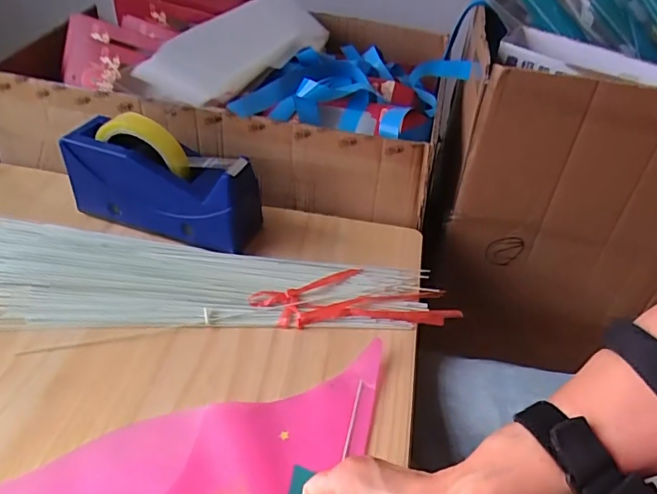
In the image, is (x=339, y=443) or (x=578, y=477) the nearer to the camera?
(x=578, y=477)

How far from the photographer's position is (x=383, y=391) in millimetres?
450

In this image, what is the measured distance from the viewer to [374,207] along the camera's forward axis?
24.35 inches

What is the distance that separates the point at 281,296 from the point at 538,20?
1.868ft

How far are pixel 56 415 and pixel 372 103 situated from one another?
47.9 cm

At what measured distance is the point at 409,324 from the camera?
1.607 feet

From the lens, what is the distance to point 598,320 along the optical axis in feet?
2.230

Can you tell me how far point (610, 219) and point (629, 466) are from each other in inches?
15.72

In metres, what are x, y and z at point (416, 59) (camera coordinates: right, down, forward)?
(0.179, -0.378, 0.988)

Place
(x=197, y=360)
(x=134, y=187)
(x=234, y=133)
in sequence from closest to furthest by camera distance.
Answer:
(x=197, y=360) → (x=134, y=187) → (x=234, y=133)

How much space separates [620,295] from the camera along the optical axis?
0.647m

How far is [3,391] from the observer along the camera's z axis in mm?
431

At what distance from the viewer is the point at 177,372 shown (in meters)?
0.458

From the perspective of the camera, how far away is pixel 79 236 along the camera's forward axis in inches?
22.21

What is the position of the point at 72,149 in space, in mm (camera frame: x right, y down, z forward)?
(-271, -104, 545)

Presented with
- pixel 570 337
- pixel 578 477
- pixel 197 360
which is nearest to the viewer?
pixel 578 477

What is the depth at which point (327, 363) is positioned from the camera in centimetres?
47.5

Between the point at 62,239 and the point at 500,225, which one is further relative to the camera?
the point at 500,225

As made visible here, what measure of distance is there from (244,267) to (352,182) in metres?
0.174

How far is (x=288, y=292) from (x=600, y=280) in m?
0.425

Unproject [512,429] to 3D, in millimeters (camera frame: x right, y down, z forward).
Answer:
(105, 103, 276)

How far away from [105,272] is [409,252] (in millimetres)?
334
